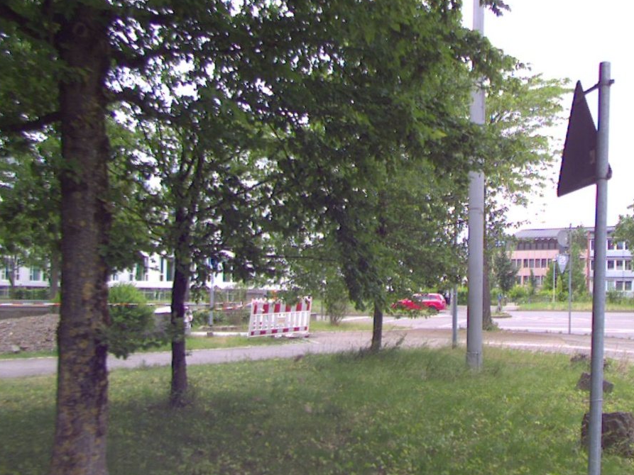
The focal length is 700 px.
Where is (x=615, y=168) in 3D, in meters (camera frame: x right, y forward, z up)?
(1.86, 4.28, 0.42)

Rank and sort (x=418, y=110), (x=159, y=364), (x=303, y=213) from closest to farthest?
(x=418, y=110), (x=303, y=213), (x=159, y=364)

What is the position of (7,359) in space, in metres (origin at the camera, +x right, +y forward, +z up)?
(-6.16, 14.63, -2.37)

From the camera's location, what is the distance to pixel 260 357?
1367 centimetres

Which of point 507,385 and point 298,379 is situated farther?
point 298,379

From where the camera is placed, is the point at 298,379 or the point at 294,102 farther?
the point at 298,379

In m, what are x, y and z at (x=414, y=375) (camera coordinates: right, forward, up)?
(1.35, 9.58, -1.84)

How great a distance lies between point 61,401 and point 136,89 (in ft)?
16.7

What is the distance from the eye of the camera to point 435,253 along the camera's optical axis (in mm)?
11015

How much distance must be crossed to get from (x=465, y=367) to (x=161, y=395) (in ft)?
15.1

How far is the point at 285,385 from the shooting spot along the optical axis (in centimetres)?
967

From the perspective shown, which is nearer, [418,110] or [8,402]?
[418,110]

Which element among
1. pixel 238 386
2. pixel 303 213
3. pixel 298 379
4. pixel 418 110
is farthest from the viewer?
pixel 298 379

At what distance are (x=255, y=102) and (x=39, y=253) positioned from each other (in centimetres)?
2576

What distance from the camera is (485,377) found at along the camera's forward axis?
9.89m

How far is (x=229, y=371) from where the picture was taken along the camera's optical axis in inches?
460

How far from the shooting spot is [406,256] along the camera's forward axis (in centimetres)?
1116

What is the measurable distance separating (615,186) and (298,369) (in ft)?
26.6

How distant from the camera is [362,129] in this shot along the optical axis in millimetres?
4873

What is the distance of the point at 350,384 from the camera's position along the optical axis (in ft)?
30.5

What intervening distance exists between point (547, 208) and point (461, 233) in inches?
569

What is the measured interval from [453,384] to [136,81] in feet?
20.0

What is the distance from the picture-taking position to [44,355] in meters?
15.2
